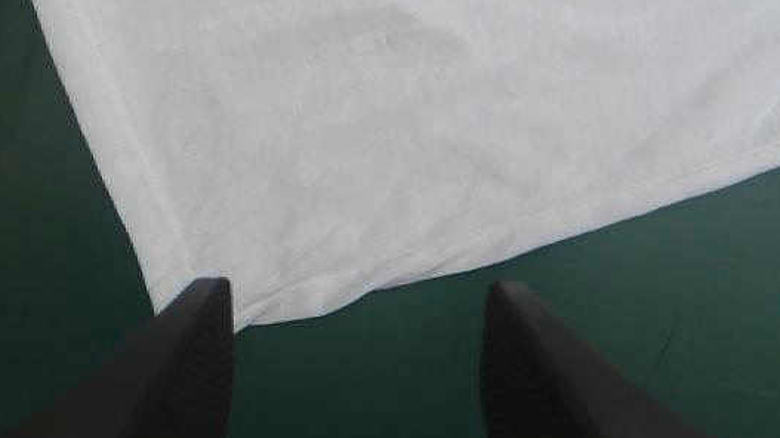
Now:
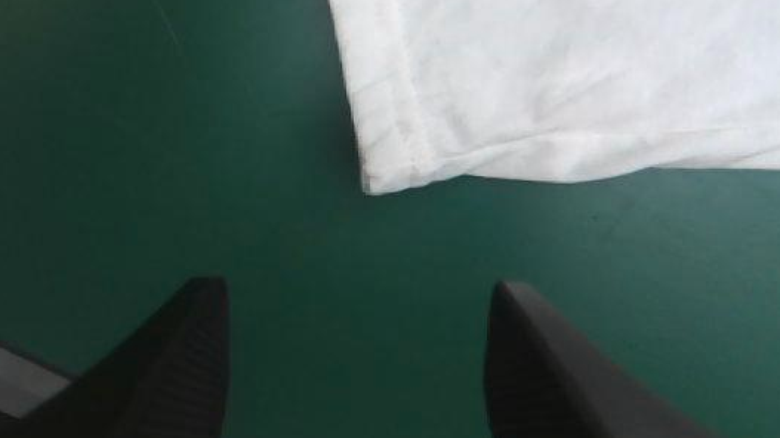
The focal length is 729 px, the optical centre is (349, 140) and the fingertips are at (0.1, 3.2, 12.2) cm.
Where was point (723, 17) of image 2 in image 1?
[392, 172]
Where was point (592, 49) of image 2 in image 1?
[313, 215]
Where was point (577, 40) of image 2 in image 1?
[301, 211]
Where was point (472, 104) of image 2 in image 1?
[239, 275]
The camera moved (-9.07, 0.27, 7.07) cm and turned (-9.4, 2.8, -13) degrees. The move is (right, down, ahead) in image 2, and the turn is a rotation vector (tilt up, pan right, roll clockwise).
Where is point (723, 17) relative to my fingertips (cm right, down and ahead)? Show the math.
Same point in image 1: (392, 172)
Lens distortion: small
Without the rotation = (392, 172) rotated by (9.4, -2.8, 13) degrees = (362, 58)
Parallax in x = 362 - 723 = -361 px
Pixels from centre = 362 - 349 = 13 px
Depth = (focal length · move right - pixels from centre · move ahead) / parallax = (729 · (-9.07) - 13 · 7.07) / (-361) = (-6612.03 - 91.91) / (-361) = -6703.94 / (-361) = 18.6 cm
Right of the camera = (x - centre x) · depth / focal length = (723 - 349) · 18.6 / 729 = 9.5 cm
Down from the camera = (y - centre y) · depth / focal length = (17 - 140) · 18.6 / 729 = -3.1 cm
Offset = (right, down, depth) - fingertips = (9.5, -3.1, 18.6) - (0.1, 3.2, 12.2) = (9.4, -6.3, 6.4) cm
Would the fingertips close on that exact spot? no
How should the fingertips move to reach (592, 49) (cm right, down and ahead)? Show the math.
Same point in image 1: (313, 215)
Lens distortion: small
Without the rotation = (313, 215) rotated by (9.4, -2.8, 13) degrees = (275, 82)
Parallax in x = 275 - 592 = -317 px
Pixels from centre = 275 - 349 = -74 px
Depth = (focal length · move right - pixels from centre · move ahead) / parallax = (729 · (-9.07) - (-74) · 7.07) / (-317) = (-6612.03 - (-523.18)) / (-317) = -6088.85 / (-317) = 19.2 cm
Right of the camera = (x - centre x) · depth / focal length = (592 - 349) · 19.2 / 729 = 6.4 cm
Down from the camera = (y - centre y) · depth / focal length = (49 - 140) · 19.2 / 729 = -2.4 cm
Offset = (right, down, depth) - fingertips = (6.4, -2.4, 19.2) - (0.1, 3.2, 12.2) = (6.3, -5.6, 7.0) cm
Would the fingertips close on that exact spot? no
